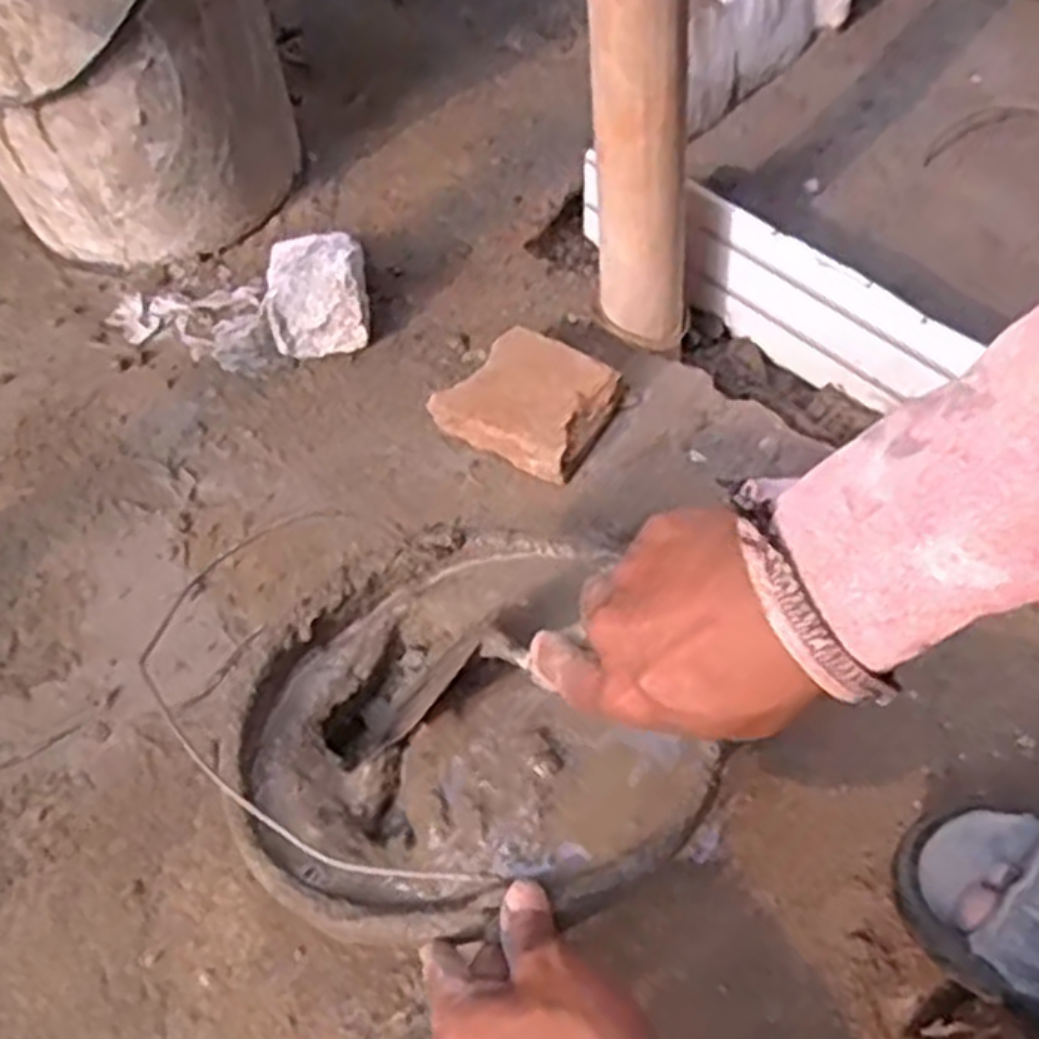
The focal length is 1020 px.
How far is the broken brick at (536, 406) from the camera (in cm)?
79.3
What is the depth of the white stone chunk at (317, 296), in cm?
84.5
